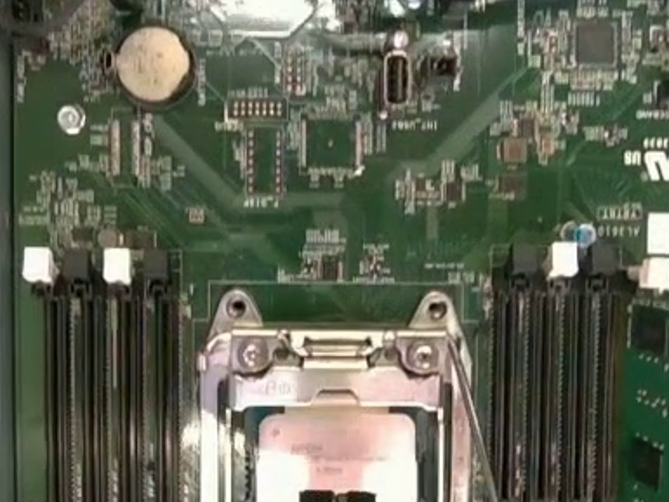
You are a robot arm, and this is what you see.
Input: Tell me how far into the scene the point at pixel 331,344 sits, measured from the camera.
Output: approximately 0.188 m
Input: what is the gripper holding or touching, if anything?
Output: I can't tell for sure, since only a dark shape that may be the gripper shows at the bottom edge, over the processor.
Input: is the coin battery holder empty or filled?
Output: filled, battery in place
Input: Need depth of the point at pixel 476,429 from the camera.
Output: approximately 0.194 m
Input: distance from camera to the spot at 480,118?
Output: approximately 0.195 m
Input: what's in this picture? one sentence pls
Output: A close-up of a green computer motherboard with a metal-framed CPU socket at the bottom centre, black memory slots on both sides and a round coin cell battery at the top left.
